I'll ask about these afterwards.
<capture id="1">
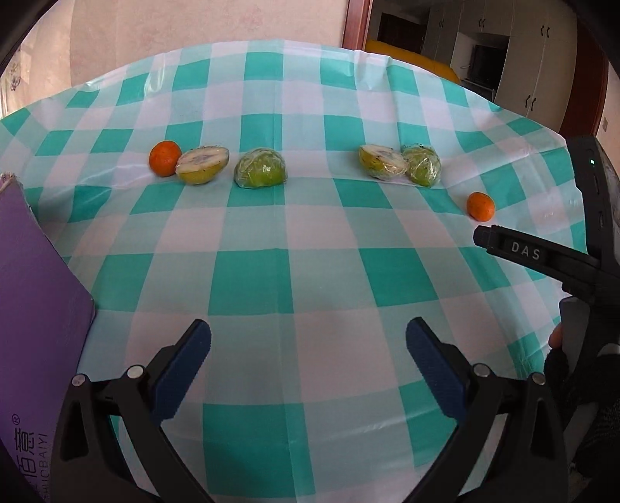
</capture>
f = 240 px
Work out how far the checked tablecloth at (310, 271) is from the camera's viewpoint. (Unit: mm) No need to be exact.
It's roughly 175 mm from the lens.
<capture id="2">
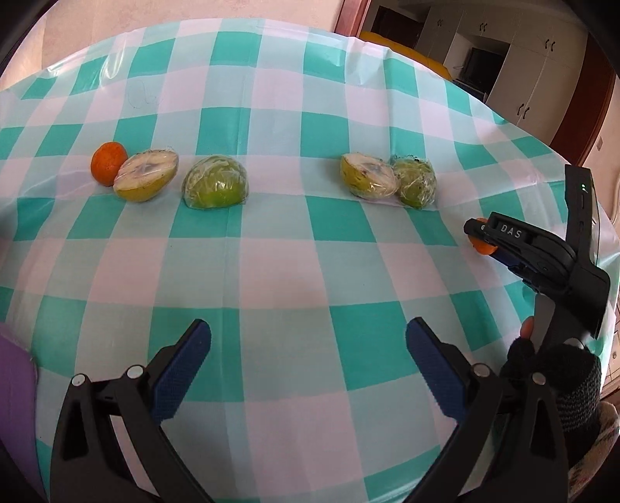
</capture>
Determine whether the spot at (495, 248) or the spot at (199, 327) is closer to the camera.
The spot at (199, 327) is the nearer one.
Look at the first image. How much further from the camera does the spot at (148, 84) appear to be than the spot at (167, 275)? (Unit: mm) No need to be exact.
81 mm, approximately.
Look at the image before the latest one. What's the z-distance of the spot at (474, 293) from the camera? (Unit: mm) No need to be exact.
Estimated at 176 mm.
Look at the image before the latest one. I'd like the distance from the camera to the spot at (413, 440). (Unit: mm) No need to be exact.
Roughly 97 mm.
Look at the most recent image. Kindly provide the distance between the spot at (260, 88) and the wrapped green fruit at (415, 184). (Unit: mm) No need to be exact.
Estimated: 205 mm.
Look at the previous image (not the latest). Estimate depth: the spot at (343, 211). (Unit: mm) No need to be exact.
The depth is 228 mm.
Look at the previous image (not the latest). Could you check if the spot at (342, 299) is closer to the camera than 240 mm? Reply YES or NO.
YES.
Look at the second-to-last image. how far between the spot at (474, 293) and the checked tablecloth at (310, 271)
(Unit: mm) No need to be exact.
Around 149 mm.
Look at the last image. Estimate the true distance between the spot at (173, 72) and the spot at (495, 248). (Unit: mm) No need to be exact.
roughly 419 mm
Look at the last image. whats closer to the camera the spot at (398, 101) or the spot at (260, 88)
Should be the spot at (260, 88).
